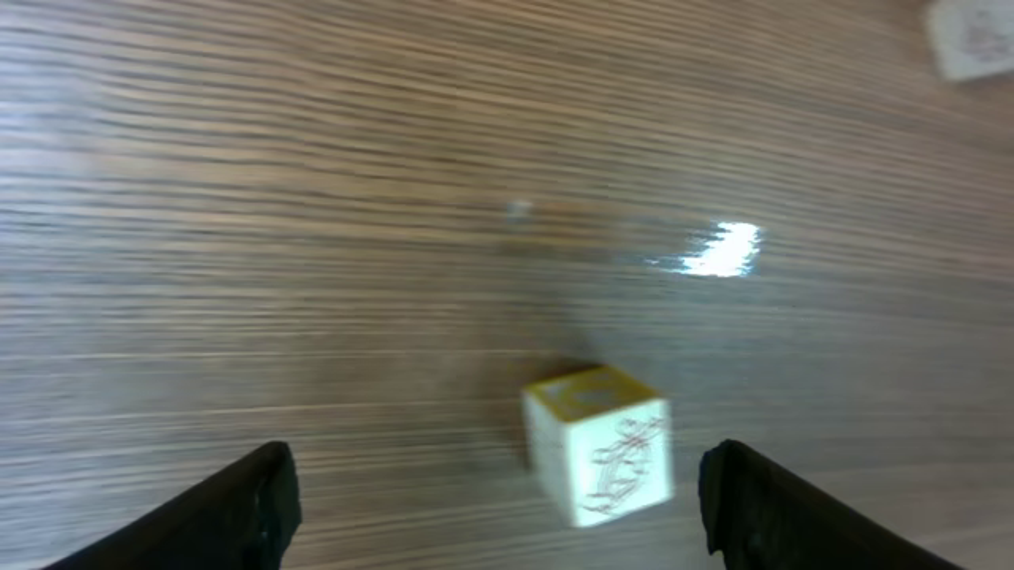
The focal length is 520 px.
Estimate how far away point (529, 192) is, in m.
0.146
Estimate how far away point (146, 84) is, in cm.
11.4
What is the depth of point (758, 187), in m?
0.172
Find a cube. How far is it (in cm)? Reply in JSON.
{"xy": [596, 414], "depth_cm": 13.0}
